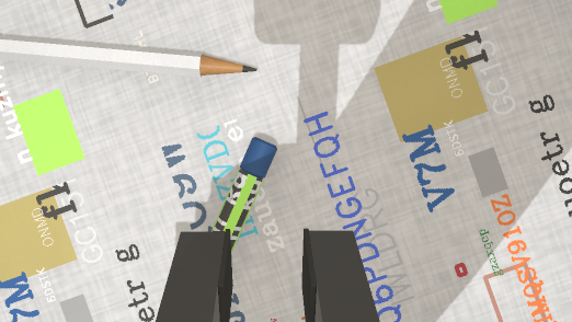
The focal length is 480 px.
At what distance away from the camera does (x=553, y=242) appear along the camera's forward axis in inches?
7.61

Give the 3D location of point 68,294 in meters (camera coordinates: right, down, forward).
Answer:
(-0.089, 0.054, 0.193)

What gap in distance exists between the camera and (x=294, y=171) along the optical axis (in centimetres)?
19.3

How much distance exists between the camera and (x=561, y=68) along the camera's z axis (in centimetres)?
19.2

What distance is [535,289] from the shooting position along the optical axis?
0.193 metres

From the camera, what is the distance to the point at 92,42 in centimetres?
19.2

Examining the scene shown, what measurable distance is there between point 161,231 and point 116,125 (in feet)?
0.153

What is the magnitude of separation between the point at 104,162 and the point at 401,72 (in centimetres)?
12.4

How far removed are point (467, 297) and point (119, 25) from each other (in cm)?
17.6

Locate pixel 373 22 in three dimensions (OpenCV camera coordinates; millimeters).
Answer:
(34, -55, 192)

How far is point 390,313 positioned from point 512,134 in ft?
0.281

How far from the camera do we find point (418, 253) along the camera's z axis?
19.3cm

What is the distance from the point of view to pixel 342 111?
0.192m

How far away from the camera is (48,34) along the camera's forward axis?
19.2cm
